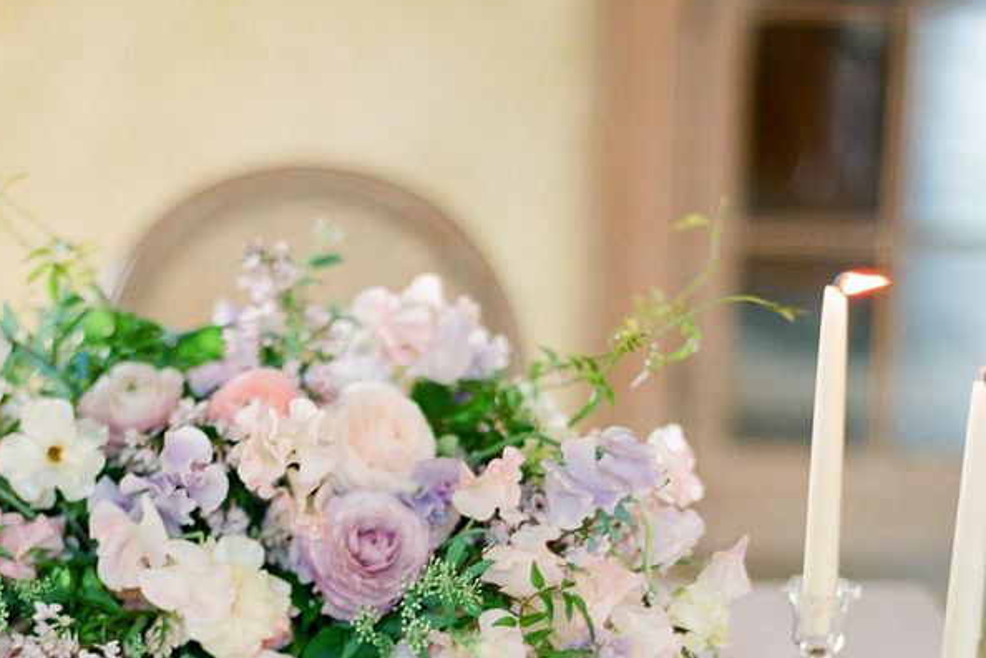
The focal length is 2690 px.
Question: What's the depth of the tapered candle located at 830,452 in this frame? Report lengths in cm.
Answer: 163.5 centimetres from the camera.

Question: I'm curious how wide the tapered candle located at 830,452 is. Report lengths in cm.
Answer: 1.8 centimetres

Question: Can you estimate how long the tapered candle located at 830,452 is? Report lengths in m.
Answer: It comes to about 0.223 metres.

